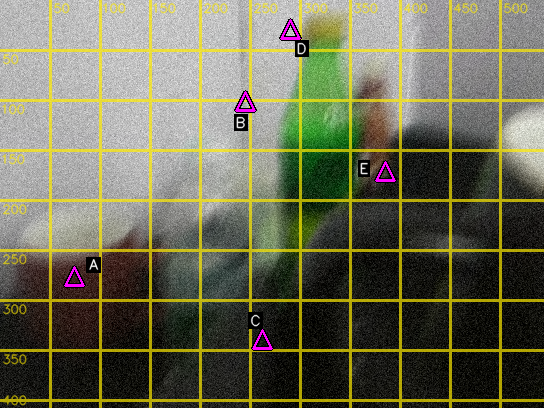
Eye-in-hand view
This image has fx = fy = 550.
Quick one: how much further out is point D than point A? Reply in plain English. About 28.7 cm further away.
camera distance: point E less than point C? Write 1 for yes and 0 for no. 0
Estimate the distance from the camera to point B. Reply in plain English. Roughly 65.3 cm from the viewpoint.
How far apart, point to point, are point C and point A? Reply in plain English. roughly 31.3 cm
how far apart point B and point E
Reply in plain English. Estimated: 18.9 cm.
